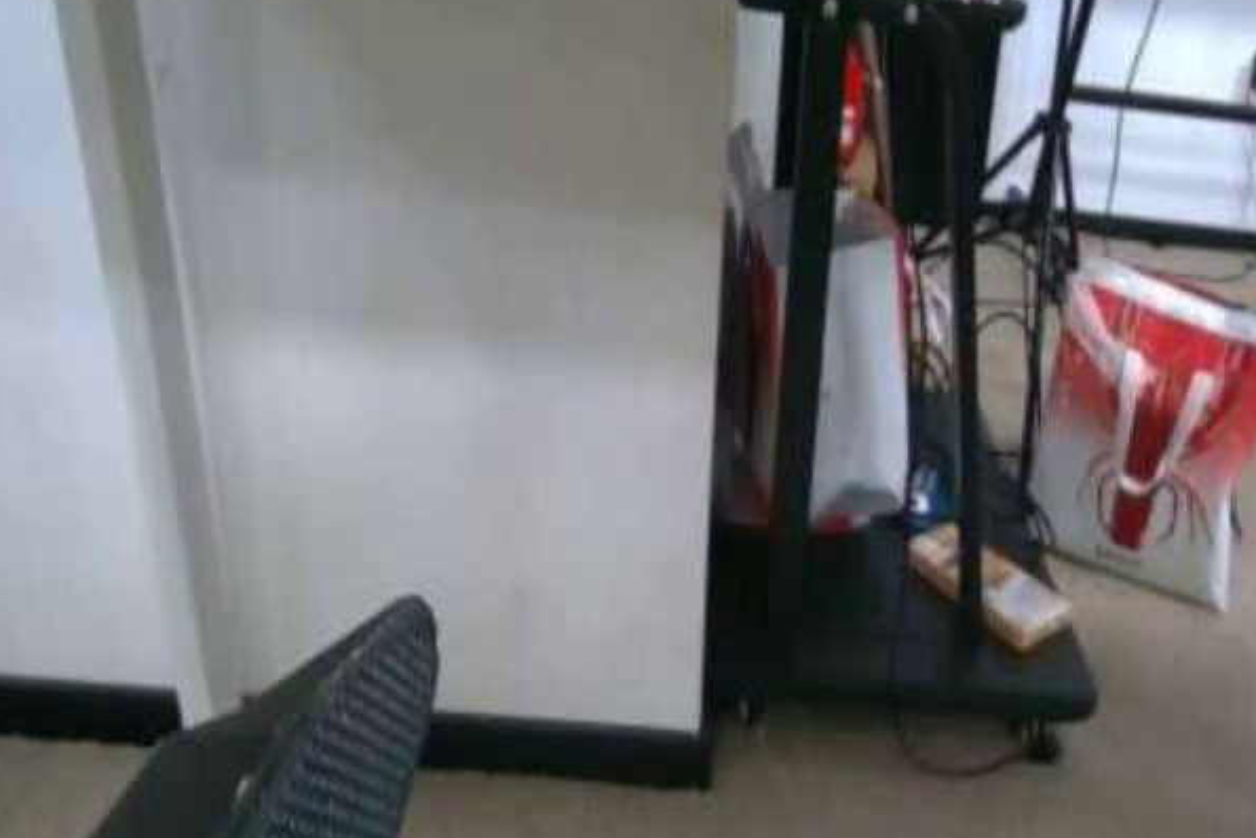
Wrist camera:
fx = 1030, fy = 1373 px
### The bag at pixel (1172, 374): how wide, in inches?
Somewhere near 10.1 inches.

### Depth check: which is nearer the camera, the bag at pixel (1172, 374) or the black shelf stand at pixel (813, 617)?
It's the black shelf stand.

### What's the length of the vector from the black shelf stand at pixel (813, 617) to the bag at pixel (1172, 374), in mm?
Roughly 550 millimetres in a straight line.

